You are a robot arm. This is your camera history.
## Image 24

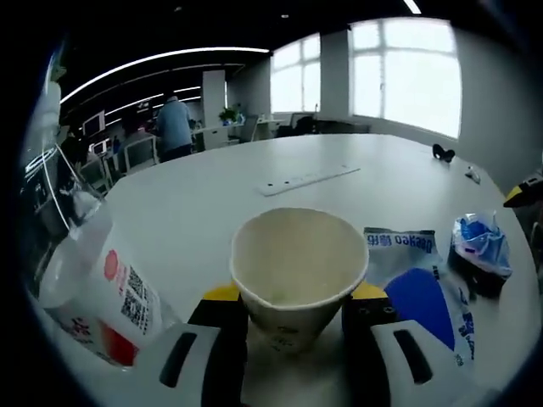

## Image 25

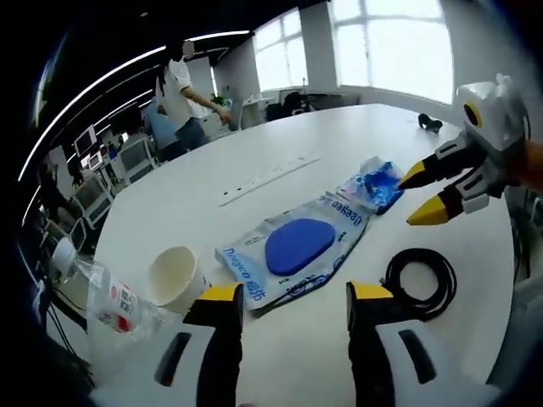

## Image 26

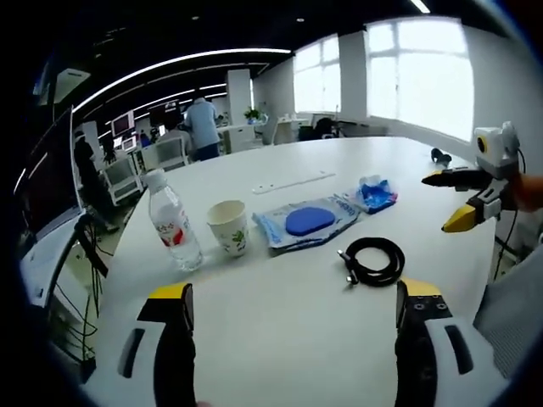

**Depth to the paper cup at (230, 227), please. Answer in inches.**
About 10.3 inches.

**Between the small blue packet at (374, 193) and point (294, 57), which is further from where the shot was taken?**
Point (294, 57).

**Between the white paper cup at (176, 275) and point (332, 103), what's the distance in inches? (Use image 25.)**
About 103.4 inches.

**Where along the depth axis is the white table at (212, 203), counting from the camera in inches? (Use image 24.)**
About 11.6 inches.

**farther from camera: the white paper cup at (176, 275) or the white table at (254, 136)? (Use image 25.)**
The white table.

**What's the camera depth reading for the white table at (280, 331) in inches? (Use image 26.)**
About 7.3 inches.

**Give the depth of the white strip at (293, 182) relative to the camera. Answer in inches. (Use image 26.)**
About 22.2 inches.

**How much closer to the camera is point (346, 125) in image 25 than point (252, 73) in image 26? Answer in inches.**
169.9 inches.

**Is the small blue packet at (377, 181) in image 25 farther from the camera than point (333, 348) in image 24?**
Yes.

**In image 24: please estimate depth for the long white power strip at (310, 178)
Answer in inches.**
About 15.1 inches.

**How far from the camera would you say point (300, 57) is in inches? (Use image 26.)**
About 130.3 inches.

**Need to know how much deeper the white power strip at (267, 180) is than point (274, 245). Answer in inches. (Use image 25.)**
About 6.7 inches.

